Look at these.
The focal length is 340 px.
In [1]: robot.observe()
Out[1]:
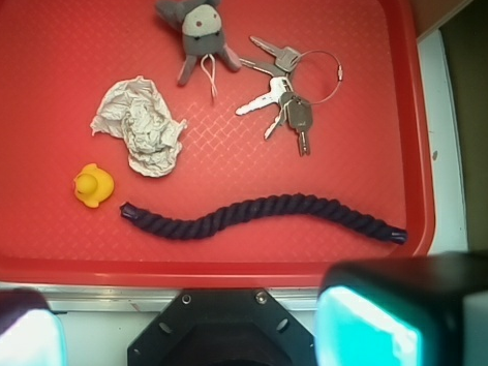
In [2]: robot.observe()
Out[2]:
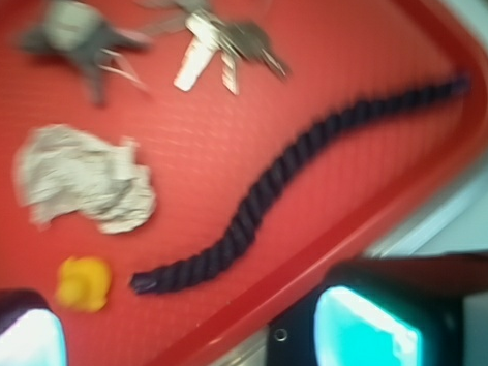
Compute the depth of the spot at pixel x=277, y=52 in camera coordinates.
That's 24.4 centimetres.
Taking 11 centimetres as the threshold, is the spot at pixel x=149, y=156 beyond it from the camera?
yep
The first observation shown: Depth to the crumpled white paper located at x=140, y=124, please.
Roughly 28.3 centimetres.
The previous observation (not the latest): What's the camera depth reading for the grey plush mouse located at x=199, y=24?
That's 29.4 centimetres.
